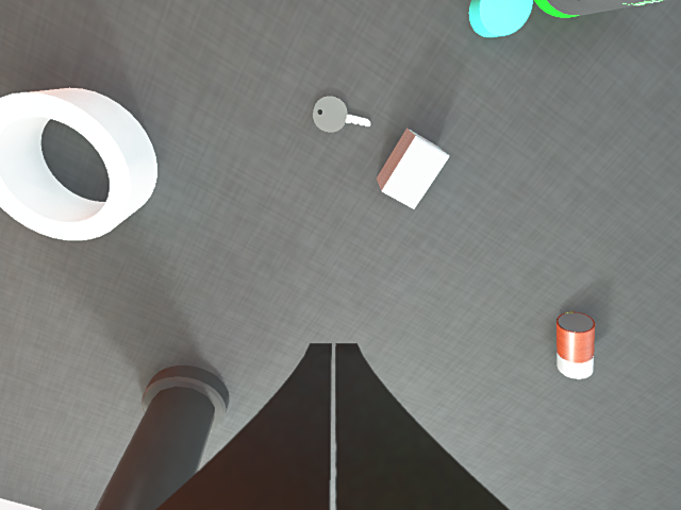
straight-line distance the block @ (411, 168) to the spot at pixel (234, 470):
259mm
lens-to-key @ (334, 115) distance:
306mm
measured depth of the battery @ (575, 344):
381mm
camera-to-cylinder @ (498, 16) distance:
263mm
measured depth of the spot at pixel (614, 466):
517mm
dist the cylinder @ (498, 16) to the battery @ (575, 344):
302mm
